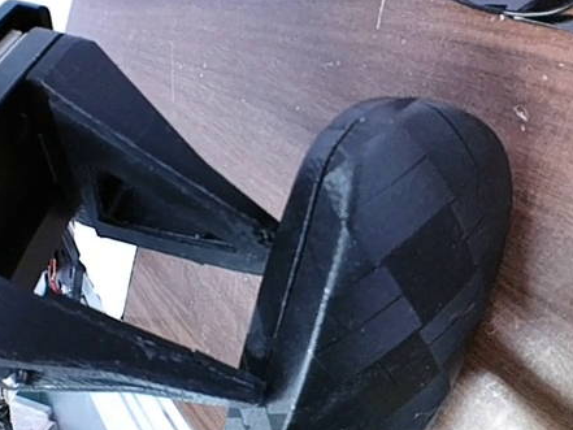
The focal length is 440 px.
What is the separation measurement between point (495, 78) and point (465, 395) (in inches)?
3.70

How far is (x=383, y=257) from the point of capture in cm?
8.2

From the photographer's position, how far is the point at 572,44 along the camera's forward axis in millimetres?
95

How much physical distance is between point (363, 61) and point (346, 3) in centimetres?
2.7

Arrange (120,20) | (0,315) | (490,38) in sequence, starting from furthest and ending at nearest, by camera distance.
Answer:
1. (120,20)
2. (490,38)
3. (0,315)

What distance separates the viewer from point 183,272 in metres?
0.24

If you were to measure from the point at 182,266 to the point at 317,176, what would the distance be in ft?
0.57

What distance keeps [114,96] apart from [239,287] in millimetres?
126

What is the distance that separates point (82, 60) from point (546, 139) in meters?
0.12

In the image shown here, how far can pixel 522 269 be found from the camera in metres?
0.11

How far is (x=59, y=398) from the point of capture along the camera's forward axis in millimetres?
484

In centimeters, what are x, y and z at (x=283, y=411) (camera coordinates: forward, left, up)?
(8.7, 0.0, -4.1)

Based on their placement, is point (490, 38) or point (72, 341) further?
point (490, 38)

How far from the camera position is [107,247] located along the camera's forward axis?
1.079 ft

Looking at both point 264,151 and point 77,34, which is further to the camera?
point 77,34

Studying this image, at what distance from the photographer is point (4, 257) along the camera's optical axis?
106 mm

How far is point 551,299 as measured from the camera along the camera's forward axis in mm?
102

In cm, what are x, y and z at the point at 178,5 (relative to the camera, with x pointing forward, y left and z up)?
(25.1, 6.7, 13.2)

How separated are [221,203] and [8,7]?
0.08m

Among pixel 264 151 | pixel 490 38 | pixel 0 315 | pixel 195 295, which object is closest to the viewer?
pixel 0 315

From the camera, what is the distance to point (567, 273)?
0.10m

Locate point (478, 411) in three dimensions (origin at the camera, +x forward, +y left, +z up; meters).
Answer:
(0.115, -0.058, -0.058)

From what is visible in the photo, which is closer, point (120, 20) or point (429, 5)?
point (429, 5)
